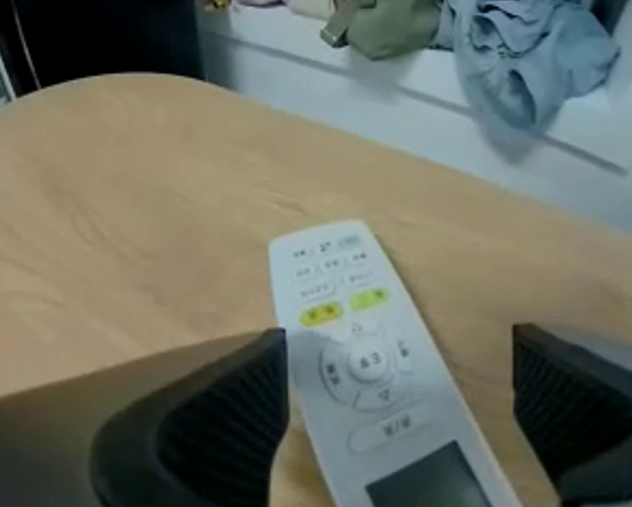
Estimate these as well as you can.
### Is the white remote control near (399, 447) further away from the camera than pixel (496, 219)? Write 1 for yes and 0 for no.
0

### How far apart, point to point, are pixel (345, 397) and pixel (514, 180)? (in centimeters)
67.1

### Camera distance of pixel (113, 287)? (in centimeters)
16.1

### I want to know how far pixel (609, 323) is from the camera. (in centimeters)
13.3

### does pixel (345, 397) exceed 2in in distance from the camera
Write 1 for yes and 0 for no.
1

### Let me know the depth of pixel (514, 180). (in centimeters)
60.3

